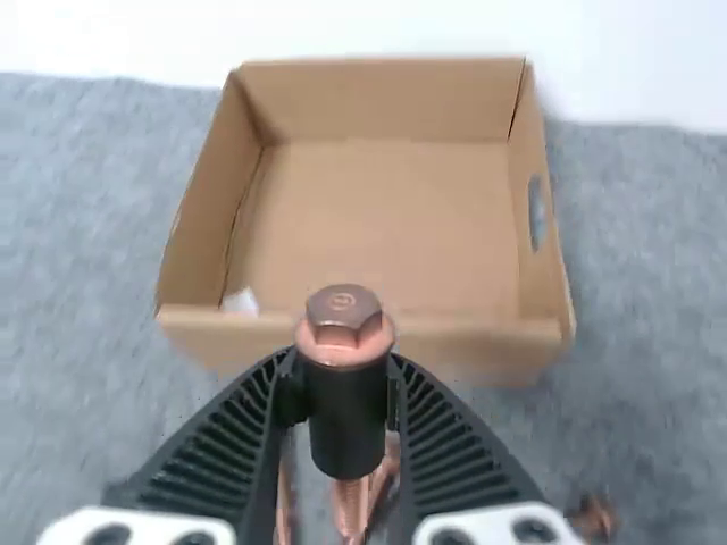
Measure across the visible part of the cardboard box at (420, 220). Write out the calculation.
Physical size ≈ 20.1 cm
Endpoints: (175, 220), (553, 220)
Size in the image = 553 − 175 = 378 px
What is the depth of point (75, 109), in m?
0.42
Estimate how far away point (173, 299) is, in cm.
26.3
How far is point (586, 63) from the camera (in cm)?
35.1
